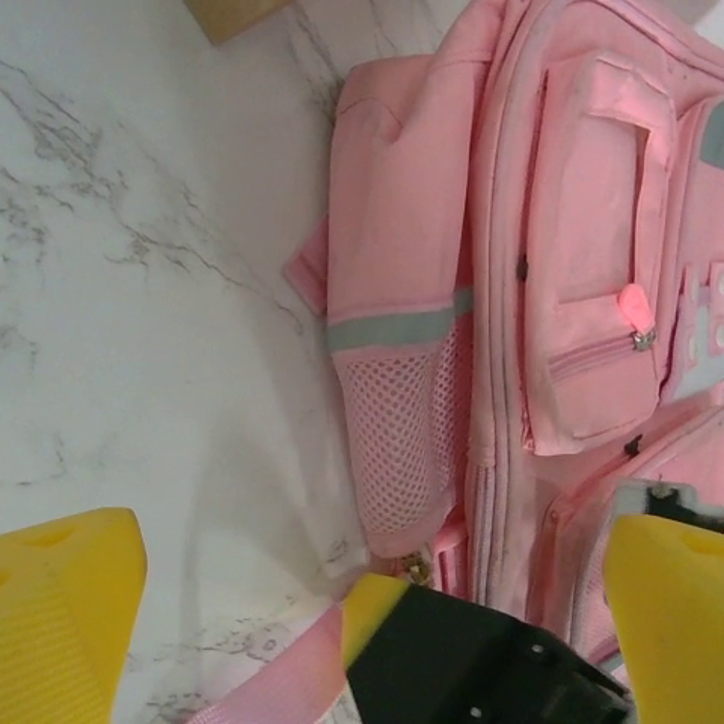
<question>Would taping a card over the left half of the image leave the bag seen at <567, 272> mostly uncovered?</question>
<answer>Yes.</answer>
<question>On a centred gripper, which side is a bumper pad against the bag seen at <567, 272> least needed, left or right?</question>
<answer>Left.</answer>
